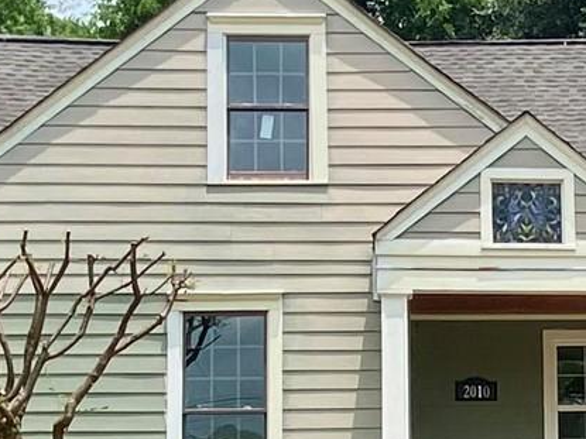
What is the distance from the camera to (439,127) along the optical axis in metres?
11.0

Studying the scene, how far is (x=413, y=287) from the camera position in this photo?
10096 mm

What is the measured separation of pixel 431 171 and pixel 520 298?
1.43 meters

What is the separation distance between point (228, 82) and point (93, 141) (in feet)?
3.95

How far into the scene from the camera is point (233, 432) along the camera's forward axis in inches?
412

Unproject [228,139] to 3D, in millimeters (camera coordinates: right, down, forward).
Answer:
(-532, -658, 11017)

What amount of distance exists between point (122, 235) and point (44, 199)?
2.24ft

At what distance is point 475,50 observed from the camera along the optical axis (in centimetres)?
1459

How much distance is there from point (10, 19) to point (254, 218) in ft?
68.7

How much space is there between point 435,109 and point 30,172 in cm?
335

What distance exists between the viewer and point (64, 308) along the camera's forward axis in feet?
34.8

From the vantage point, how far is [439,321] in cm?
1216

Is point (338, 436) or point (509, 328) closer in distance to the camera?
point (338, 436)

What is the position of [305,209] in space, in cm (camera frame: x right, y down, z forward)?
(11, -8, 1085)

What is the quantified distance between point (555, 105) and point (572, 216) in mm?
3382

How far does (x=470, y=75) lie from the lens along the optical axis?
14011 mm

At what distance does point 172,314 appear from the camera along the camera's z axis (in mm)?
10579

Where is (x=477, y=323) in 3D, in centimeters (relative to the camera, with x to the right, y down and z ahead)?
(172, 97, 1224)

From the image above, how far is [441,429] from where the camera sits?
1201 cm
